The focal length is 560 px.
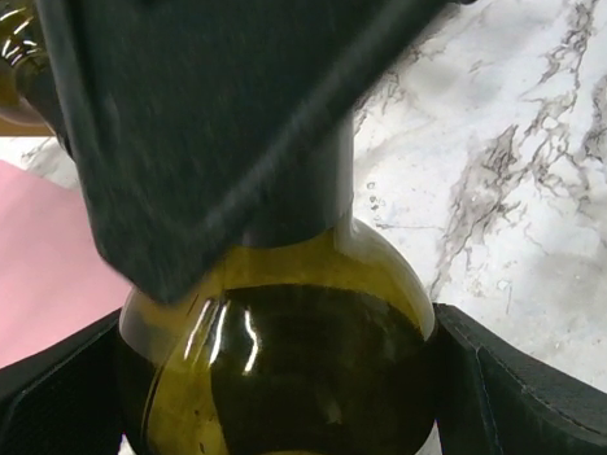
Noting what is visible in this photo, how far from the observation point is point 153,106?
0.061 metres

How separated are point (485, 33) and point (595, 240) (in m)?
0.198

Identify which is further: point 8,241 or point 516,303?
point 8,241

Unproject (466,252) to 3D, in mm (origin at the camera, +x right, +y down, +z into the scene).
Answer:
(95, 15, 326)

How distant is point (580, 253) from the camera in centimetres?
30.2

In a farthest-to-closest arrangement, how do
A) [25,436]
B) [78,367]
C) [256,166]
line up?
[78,367], [25,436], [256,166]

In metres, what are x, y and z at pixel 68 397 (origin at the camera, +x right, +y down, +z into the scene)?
(-0.041, 0.030, 0.097)

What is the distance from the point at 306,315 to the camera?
98mm

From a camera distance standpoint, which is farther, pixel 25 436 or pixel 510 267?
pixel 510 267

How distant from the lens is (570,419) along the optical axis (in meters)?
0.073

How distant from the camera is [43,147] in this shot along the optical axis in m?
0.544

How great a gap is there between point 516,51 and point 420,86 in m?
0.071

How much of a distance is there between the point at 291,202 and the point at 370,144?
0.312 meters

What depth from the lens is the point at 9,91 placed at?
11.64 inches

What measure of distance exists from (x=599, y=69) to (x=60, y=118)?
0.331 meters

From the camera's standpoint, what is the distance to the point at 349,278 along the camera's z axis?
0.103 m

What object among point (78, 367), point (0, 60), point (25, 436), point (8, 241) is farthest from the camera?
point (8, 241)

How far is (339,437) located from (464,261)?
0.243 metres

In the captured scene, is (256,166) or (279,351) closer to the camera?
(256,166)

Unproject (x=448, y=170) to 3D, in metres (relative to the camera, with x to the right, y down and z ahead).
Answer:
(0.094, -0.037, 0.365)

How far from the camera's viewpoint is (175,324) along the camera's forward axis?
10.3 centimetres

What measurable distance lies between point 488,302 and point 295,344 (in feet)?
0.764

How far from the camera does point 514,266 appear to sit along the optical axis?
0.311 metres
